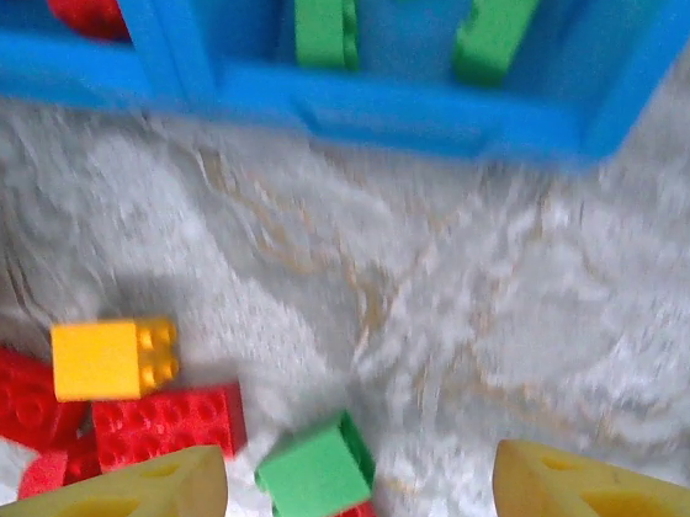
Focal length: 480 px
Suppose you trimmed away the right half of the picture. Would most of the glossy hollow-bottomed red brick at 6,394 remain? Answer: Yes.
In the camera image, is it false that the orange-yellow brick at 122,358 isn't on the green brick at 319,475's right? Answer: No.
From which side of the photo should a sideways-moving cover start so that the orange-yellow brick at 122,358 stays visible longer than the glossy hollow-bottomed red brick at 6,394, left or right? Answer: Left.
